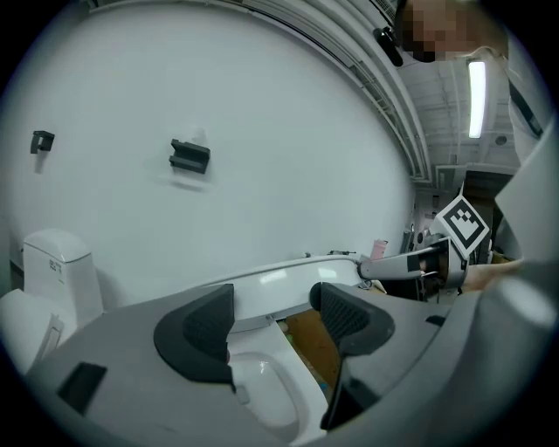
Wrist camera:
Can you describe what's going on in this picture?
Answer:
A fisheye view past a gripper's dark fingers shows a white toilet and a white basin by a plain wall, with a person and a black-and-white square marker on the right.
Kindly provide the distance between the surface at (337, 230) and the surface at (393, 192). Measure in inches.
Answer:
Estimated: 58.9 in.
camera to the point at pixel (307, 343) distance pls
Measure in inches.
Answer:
26.0 in or so.
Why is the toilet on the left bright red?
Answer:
It's white, not red.
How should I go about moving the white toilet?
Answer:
Don't lift it with the gripper; it's too heavy.
